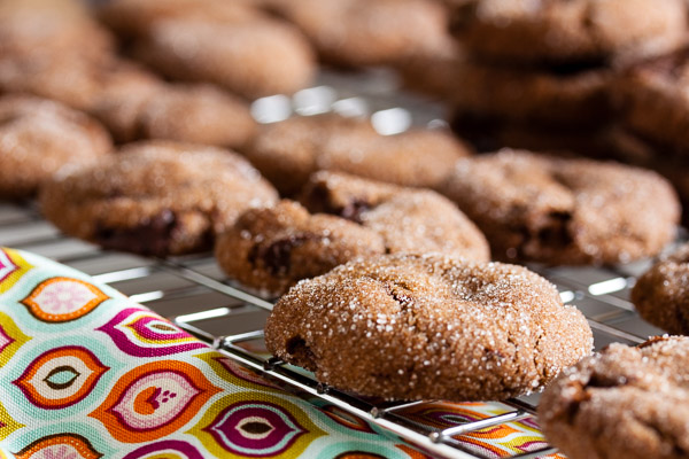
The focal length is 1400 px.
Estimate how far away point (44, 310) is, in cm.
32.6
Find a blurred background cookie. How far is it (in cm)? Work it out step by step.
Location: (564, 208)
Opposite edges: (442, 192), (676, 222)
Apparent size = sqrt((676 - 442)**2 + (222 - 192)**2) = 236 px
True size ~ 6.8 cm
Depth = focal length * true size / apparent size = 1400 * 6.8 / 236 = 40.3 cm
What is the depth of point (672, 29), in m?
0.471
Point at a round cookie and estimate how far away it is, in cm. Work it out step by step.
Location: (428, 329)
Opposite edges: (268, 323), (589, 334)
Apparent size = sqrt((589 - 268)**2 + (334 - 323)**2) = 321 px
True size ~ 6.8 cm
Depth = focal length * true size / apparent size = 1400 * 6.8 / 321 = 29.7 cm
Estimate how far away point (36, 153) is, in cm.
44.5
